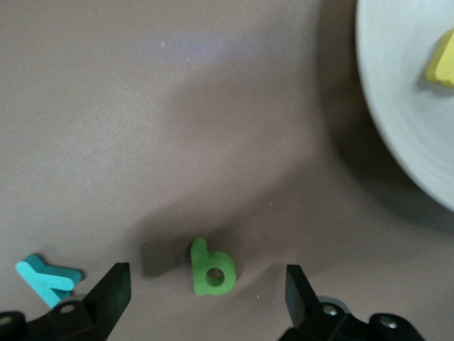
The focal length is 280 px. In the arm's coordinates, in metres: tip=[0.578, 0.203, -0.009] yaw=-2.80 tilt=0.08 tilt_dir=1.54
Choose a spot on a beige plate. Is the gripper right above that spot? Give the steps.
Beige plate: at (404, 121)
Going straight down, the gripper lands at: (210, 271)
Gap right in the picture ≈ 0.097 m
Gap up in the picture ≈ 0.087 m
Picture right, in the arm's axes = (cos(yaw), sin(yaw)) = (cos(-2.80), sin(-2.80)) = (-0.942, -0.335)
Picture up, in the arm's axes = (-sin(yaw), cos(yaw)) = (0.335, -0.942)
Move = gap right × picture right + gap up × picture up = 0.097 × (-0.942, -0.335) + 0.087 × (0.335, -0.942) = (-0.062, -0.114) m
Goal = tip + move = (0.578, 0.203) + (-0.062, -0.114) = (0.516, 0.089) m
Distance to move = √((-0.062)² + (-0.114)²) = 0.130 m
Lined up (within 0.02 m)? 0.130 ≥ 0.02, so no
